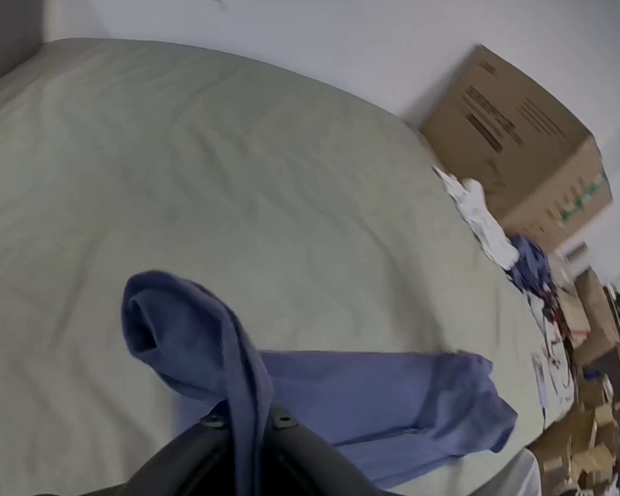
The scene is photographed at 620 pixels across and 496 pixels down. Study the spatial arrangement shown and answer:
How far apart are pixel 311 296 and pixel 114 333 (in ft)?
0.755

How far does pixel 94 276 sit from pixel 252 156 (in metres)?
0.323

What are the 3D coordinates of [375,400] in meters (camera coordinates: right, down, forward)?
(0.081, 0.169, 0.291)

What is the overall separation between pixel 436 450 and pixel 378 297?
23.0 cm

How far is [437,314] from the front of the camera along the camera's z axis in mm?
455

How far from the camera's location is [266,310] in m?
0.310

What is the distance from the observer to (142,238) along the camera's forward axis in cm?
28.6

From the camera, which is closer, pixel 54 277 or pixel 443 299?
pixel 54 277

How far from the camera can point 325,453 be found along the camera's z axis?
0.067 metres

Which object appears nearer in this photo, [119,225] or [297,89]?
[119,225]

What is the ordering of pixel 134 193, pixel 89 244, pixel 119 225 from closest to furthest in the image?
1. pixel 89 244
2. pixel 119 225
3. pixel 134 193

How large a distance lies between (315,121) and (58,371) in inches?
27.54

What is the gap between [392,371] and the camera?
330 millimetres

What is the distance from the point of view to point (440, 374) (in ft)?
1.199

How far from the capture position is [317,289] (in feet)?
1.186

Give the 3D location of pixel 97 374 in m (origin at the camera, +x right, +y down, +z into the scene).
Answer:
(-0.184, 0.111, 0.184)

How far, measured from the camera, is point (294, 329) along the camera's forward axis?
313 mm

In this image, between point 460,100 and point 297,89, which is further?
point 460,100

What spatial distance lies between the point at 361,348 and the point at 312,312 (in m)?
0.080

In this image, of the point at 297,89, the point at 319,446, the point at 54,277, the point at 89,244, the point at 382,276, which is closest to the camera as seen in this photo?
the point at 319,446

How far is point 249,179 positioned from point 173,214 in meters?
0.140

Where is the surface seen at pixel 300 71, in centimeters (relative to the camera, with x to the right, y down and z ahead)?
(-0.6, -64.0, 91.9)

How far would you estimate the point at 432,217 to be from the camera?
2.154 feet
